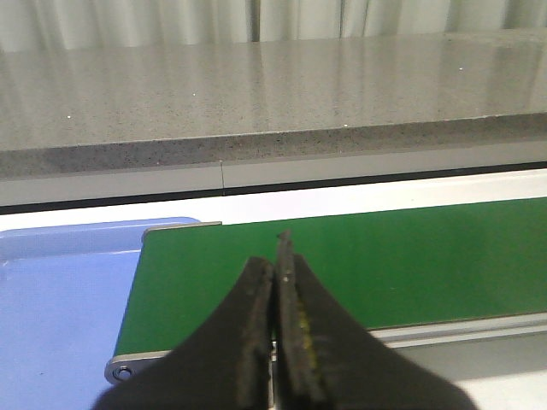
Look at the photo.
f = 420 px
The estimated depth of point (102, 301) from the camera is 43 centimeters.
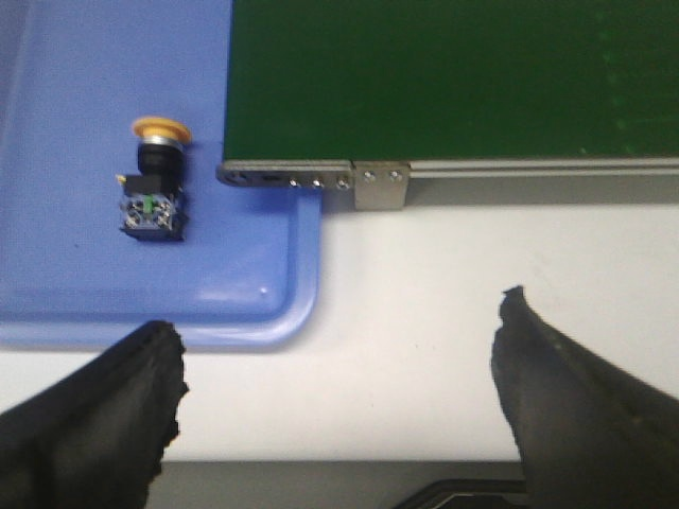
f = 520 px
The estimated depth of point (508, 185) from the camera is 37 centimeters.
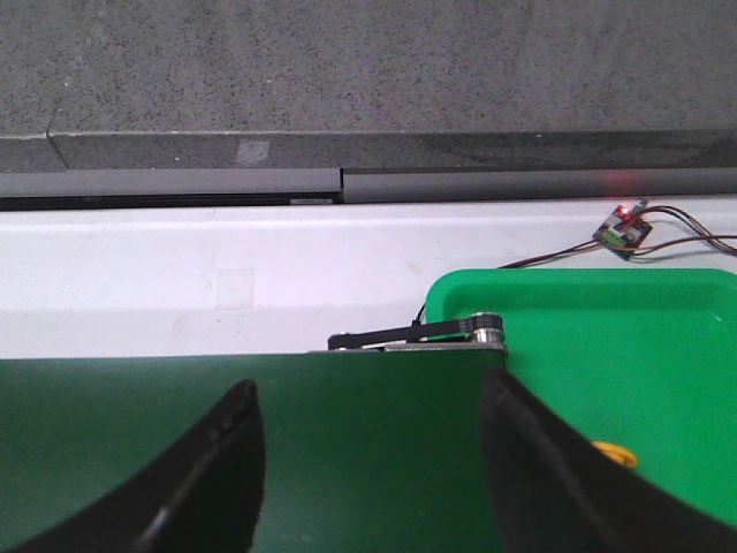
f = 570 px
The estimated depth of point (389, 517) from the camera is 31 centimeters.
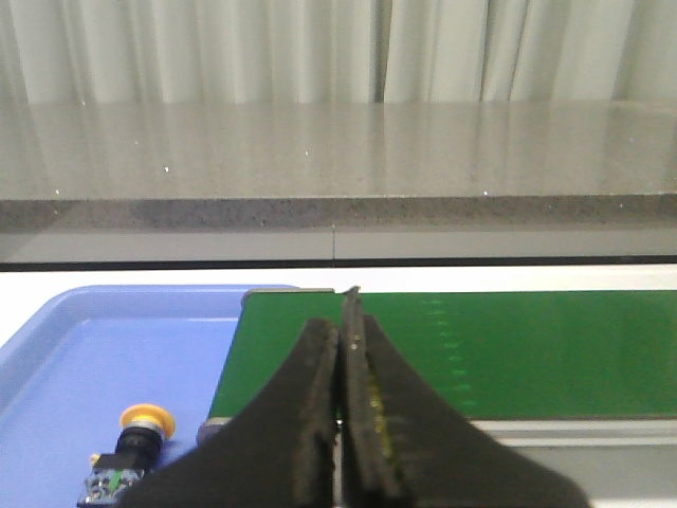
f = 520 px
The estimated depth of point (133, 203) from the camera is 60 centimeters.
